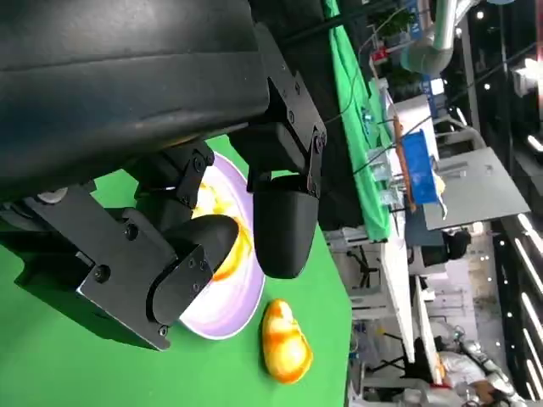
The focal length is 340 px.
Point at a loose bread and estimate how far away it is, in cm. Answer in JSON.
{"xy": [285, 342], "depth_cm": 41.1}
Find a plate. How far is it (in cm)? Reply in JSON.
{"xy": [222, 315], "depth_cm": 36.2}
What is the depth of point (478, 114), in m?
4.329
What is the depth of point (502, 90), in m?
4.158
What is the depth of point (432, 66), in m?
1.433
